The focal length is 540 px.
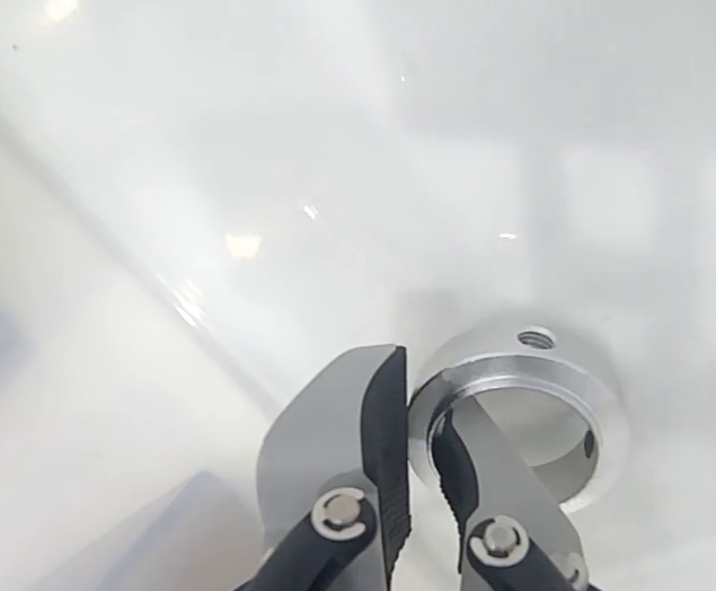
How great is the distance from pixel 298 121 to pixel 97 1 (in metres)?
0.049

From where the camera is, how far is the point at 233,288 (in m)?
0.146

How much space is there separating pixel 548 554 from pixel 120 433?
153mm

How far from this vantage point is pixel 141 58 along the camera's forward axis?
129 mm

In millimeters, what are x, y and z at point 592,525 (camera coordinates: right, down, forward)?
(65, 63, 136)

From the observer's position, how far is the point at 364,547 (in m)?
0.078

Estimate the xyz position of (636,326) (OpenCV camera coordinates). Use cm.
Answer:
(6.0, 0.6, 11.1)

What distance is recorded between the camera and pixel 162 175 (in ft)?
0.457

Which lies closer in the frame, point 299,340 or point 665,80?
point 665,80

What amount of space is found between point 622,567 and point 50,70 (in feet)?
0.637

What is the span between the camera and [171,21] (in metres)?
0.124

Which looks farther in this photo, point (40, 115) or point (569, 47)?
point (40, 115)

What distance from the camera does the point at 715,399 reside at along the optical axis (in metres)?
0.110

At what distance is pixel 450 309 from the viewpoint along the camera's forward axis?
0.126m

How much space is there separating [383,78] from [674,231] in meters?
0.063

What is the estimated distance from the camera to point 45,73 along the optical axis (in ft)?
0.456

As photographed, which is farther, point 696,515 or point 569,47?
point 696,515
